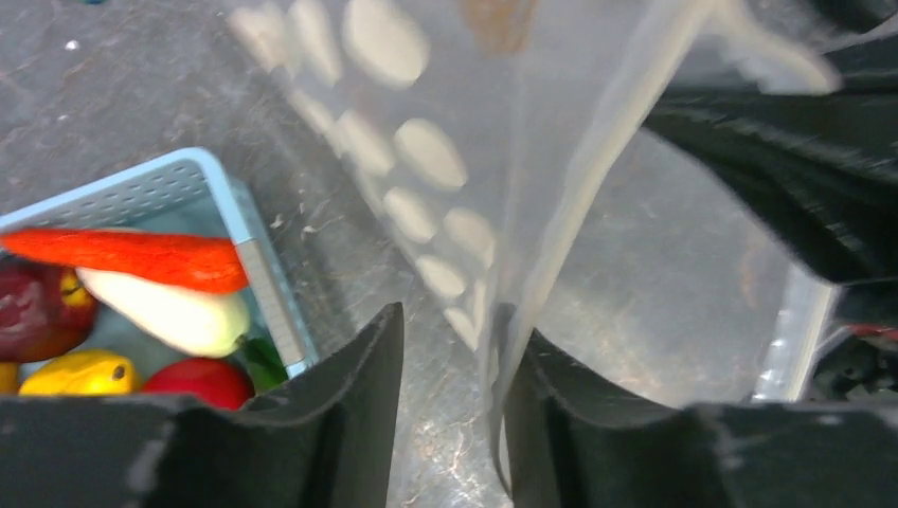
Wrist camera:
For someone facing the lens head-on, which arm, right or left, would have to reach across their body to touch the white radish?
A) right
B) left
=> B
Seen from the wrist camera, if the gripper carried a box over to the white radish, which way would the gripper move, left or right?
A) right
B) left
=> B
Is the orange carrot closer to the image's left edge than to its right edge?
A) yes
B) no
=> A
